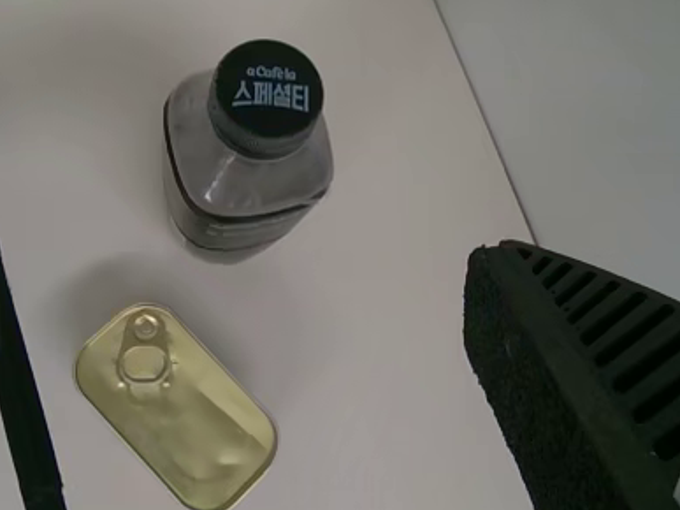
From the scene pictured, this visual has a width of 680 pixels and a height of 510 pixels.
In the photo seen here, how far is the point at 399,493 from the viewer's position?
1.262 feet

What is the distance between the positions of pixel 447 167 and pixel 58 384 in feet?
0.849

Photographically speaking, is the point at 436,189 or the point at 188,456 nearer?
the point at 188,456

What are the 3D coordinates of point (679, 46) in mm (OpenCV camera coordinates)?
(148, -91, 309)

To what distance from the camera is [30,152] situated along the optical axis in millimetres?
369

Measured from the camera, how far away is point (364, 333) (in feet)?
1.309

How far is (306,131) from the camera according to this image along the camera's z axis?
0.782ft

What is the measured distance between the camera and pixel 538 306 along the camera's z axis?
9.6 centimetres

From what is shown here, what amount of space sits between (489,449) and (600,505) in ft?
1.139

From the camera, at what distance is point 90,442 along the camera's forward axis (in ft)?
1.140

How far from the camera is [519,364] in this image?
0.095 meters

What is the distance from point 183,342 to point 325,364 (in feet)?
0.308

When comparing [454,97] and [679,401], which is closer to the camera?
[679,401]

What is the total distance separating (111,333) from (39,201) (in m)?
0.100

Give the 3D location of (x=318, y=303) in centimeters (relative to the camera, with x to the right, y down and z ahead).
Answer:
(-1.3, 2.7, 39.5)

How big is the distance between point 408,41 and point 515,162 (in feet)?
0.342

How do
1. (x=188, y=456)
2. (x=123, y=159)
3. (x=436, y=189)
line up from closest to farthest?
1. (x=188, y=456)
2. (x=123, y=159)
3. (x=436, y=189)

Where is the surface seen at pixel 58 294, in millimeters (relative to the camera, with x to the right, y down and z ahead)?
(-150, 21, 358)

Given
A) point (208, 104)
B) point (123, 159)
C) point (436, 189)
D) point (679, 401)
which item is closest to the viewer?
point (679, 401)

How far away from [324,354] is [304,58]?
194mm

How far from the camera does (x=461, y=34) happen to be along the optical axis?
44.6cm

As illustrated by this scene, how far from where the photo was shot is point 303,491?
0.371m
